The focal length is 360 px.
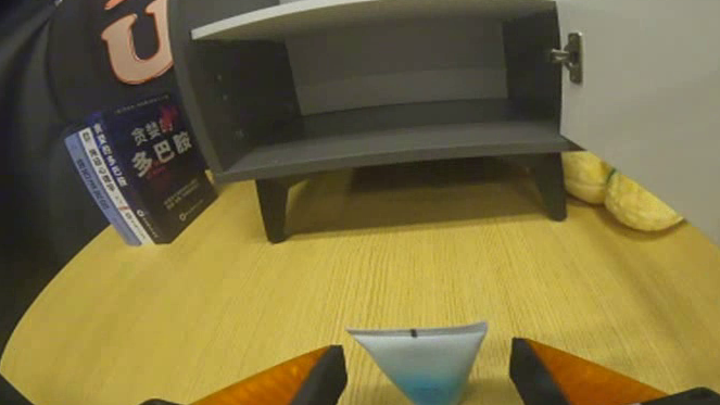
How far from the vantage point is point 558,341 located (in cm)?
21.6

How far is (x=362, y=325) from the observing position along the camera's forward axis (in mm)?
280

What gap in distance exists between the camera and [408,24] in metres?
0.51

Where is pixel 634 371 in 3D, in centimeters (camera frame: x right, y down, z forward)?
(19.1, 13.7, 16.8)

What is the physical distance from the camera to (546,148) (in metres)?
0.33

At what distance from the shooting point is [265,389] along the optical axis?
0.349 feet

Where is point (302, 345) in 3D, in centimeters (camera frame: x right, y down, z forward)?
(-5.2, 13.4, 27.1)

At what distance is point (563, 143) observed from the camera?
32.4 centimetres

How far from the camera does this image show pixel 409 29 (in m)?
0.51

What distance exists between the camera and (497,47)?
514mm

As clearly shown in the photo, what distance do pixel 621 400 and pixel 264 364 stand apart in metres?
0.26

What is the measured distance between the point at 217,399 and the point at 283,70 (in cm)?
56.8

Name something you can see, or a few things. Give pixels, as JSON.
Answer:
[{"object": "small cone-shaped cup", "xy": [422, 364]}, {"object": "open cabinet", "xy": [380, 60]}, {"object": "desk", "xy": [414, 273]}]
